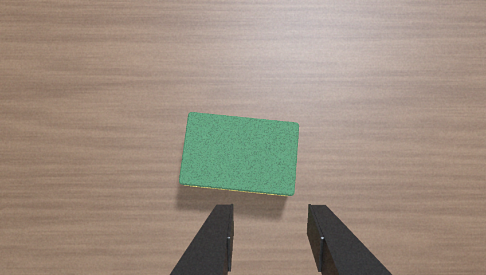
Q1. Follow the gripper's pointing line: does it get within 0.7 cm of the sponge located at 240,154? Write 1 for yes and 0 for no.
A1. 0

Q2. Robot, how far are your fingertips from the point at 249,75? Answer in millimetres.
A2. The distance separating the point at 249,75 from the fingertips is 171 mm.

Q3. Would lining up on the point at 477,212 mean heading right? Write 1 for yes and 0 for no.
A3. 1

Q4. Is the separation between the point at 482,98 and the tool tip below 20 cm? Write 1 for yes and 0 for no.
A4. 0

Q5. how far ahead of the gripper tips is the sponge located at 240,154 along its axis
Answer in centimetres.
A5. The axial distance from the jaws to the sponge located at 240,154 is 10.0 cm.

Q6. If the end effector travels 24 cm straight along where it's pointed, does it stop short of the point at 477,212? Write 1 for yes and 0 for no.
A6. 0

